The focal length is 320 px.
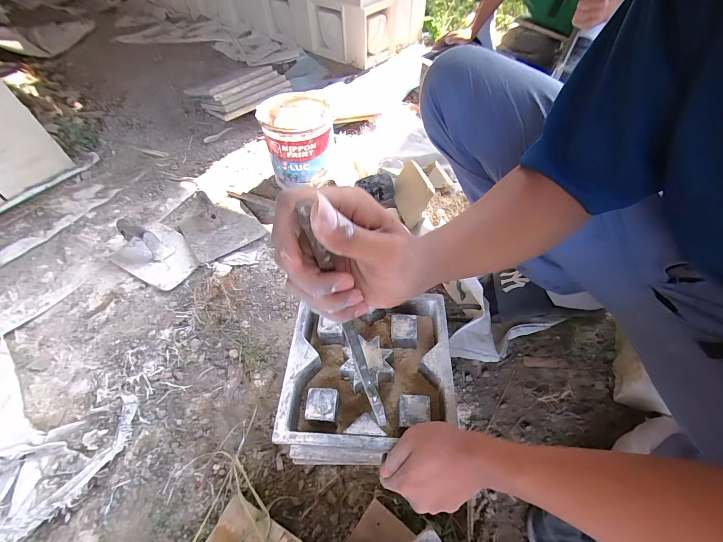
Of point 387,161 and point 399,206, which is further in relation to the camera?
point 387,161

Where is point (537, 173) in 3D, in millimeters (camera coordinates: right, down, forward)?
(174, -97, 320)

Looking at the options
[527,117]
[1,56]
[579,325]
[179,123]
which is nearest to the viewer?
[527,117]

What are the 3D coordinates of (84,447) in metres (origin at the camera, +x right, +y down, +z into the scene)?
(-0.437, 0.278, 0.510)

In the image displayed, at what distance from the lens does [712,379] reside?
1.020 feet

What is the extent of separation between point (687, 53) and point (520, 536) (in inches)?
21.64

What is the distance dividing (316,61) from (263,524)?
154.3 cm

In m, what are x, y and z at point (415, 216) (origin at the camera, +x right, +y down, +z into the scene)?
(0.123, -0.125, 0.738)

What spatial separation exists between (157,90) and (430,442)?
1488 mm

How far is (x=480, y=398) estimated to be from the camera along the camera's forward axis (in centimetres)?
55.2

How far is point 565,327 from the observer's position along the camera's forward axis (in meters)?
0.610

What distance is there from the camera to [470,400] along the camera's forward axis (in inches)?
21.66

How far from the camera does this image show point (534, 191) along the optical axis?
0.313 meters

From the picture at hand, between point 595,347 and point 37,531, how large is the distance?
0.907 metres

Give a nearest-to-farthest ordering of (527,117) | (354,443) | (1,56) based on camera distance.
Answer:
(354,443)
(527,117)
(1,56)

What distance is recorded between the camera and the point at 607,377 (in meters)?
0.539

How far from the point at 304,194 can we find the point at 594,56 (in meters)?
0.268

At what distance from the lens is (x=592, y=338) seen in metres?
0.588

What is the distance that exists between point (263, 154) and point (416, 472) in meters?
0.943

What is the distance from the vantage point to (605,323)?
60.7cm

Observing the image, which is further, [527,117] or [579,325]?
[579,325]

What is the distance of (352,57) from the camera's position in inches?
53.50

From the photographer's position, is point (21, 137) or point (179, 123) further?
point (179, 123)
